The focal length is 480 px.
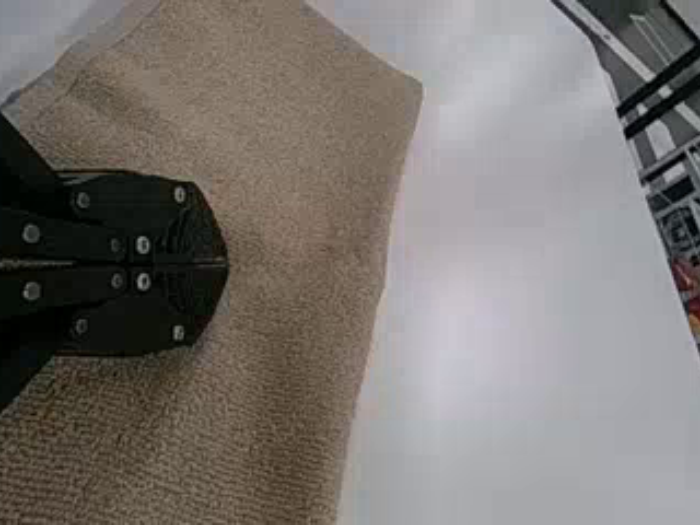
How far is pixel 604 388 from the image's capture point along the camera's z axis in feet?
1.10

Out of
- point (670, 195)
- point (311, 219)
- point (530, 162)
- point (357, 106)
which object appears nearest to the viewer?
point (311, 219)

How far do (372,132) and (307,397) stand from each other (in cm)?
20.4

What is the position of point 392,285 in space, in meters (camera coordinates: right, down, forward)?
(0.026, 0.014, 0.282)

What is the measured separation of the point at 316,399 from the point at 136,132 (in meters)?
0.16

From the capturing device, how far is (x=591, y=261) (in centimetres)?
42.0

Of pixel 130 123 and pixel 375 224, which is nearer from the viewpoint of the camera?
pixel 130 123

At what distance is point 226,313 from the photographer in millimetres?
220

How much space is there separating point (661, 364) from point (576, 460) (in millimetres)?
171

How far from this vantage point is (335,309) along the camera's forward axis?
0.25m

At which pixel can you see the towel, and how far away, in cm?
(287, 141), 29.8 cm

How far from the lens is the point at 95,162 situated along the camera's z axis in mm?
228

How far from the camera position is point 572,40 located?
0.75m

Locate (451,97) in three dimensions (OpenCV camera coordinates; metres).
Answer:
(0.096, -0.155, 0.438)

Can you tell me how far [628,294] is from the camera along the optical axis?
1.385 ft

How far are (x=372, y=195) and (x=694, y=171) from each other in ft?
5.93

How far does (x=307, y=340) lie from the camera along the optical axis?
0.754 feet

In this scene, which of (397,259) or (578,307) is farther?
(578,307)
